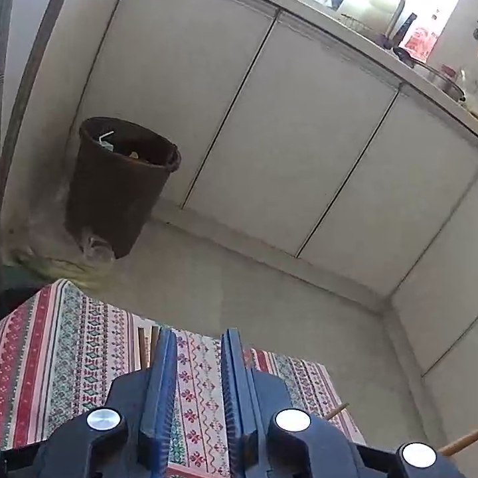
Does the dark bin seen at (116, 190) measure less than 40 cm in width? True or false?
true
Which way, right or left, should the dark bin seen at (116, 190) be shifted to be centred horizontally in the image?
right
